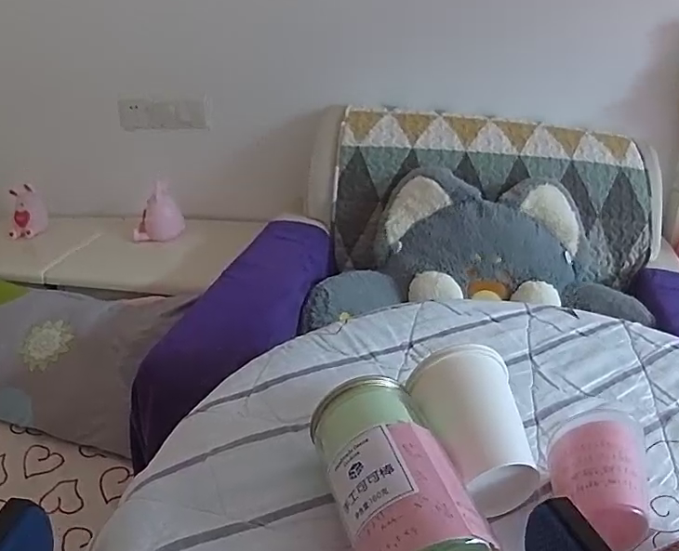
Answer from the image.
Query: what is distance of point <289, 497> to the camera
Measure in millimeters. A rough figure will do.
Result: 325 millimeters
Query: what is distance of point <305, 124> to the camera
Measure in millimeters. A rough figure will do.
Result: 1338 millimeters
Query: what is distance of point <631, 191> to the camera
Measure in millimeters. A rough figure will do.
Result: 1061 millimeters
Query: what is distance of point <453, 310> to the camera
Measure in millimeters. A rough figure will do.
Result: 548 millimeters
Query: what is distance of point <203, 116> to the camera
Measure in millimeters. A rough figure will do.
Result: 1382 millimeters
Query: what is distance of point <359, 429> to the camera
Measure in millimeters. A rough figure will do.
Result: 298 millimeters
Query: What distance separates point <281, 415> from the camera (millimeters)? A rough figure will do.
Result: 397 millimeters
